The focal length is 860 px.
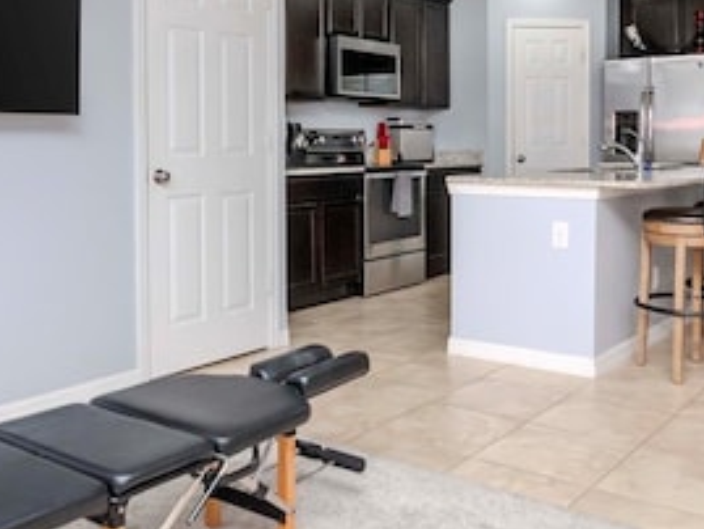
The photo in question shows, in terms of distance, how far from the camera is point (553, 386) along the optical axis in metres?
3.88

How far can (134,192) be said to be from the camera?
3736mm

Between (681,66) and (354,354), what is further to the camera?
(681,66)

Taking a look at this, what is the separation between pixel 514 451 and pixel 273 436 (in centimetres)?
121

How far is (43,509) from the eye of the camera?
165 cm

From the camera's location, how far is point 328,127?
6.67m

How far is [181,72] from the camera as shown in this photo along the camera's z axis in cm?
388

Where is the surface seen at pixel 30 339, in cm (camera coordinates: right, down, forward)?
(-125, 28, 341)

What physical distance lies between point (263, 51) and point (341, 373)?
2.26m

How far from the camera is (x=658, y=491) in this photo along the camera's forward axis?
278 cm

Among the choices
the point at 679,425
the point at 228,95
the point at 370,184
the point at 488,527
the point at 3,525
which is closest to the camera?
the point at 3,525

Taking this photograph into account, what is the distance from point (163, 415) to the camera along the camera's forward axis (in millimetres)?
2172

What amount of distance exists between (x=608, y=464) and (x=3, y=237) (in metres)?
2.32

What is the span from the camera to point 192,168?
4.00 metres

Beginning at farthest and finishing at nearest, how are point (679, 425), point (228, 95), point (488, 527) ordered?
point (228, 95), point (679, 425), point (488, 527)

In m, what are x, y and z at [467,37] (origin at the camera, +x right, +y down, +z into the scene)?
(1.01, -1.99, 7.31)

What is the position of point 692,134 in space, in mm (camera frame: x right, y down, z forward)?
(2701, -1039, 6718)

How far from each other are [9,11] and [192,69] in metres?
1.00

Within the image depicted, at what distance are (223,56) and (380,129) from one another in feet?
8.50

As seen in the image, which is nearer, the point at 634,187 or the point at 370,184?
the point at 634,187

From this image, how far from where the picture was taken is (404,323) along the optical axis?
516 centimetres

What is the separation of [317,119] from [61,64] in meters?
3.42

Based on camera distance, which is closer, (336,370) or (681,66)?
(336,370)
